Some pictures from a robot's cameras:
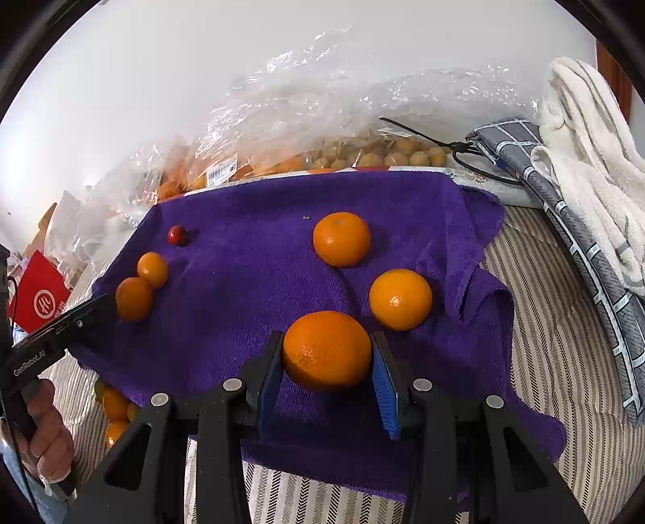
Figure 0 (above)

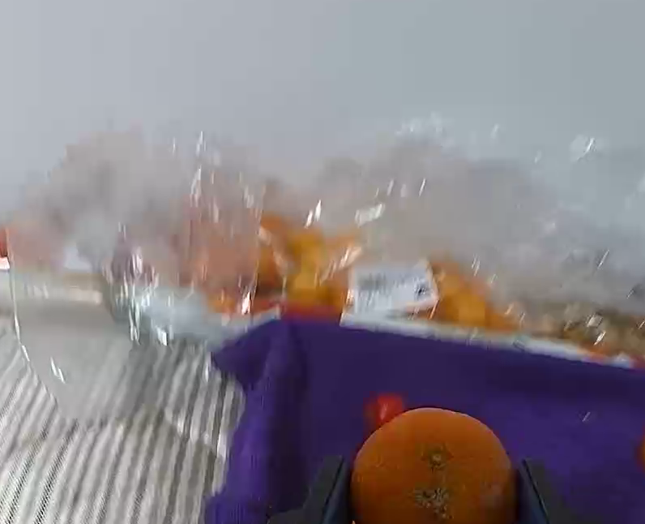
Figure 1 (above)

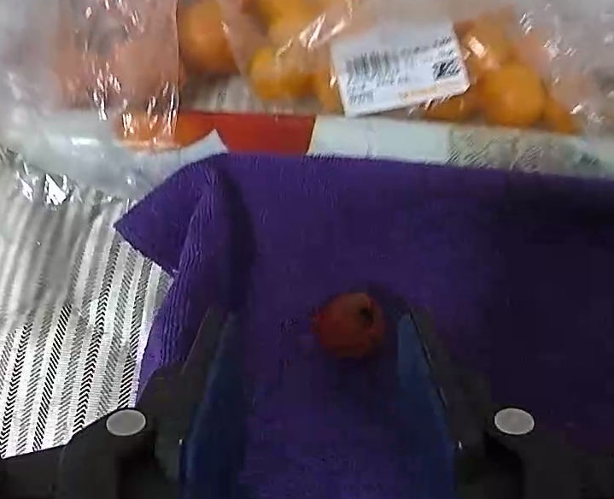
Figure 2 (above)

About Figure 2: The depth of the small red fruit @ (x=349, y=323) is 0.18 m.
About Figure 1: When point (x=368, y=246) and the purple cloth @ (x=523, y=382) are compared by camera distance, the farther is point (x=368, y=246).
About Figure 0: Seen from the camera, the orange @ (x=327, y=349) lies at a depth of 0.10 m.
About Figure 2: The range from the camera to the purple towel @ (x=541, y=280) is 0.20 m.
